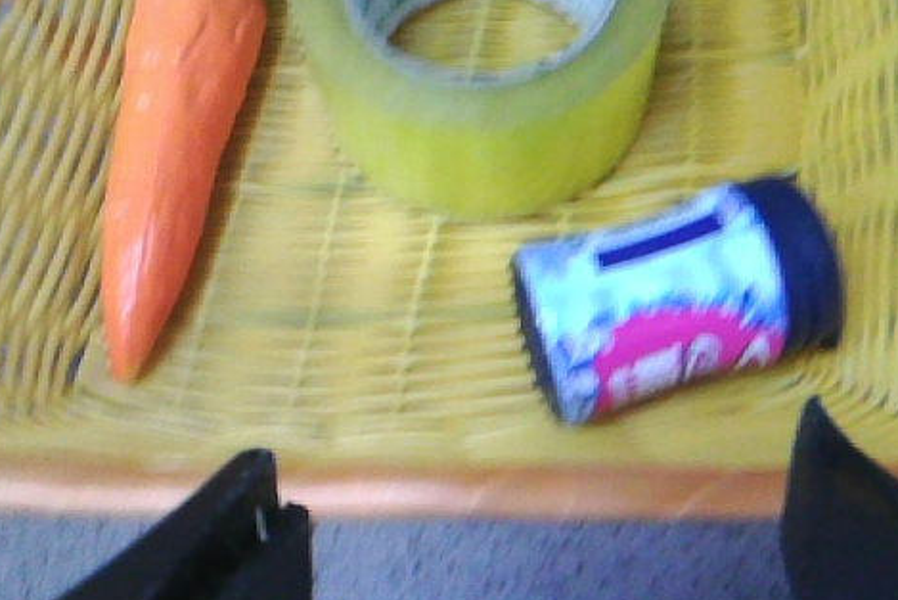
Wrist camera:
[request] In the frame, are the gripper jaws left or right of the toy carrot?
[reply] right
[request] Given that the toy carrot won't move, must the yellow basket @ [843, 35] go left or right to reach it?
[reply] left
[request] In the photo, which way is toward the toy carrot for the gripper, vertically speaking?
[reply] up
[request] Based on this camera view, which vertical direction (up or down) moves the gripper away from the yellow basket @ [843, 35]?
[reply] down
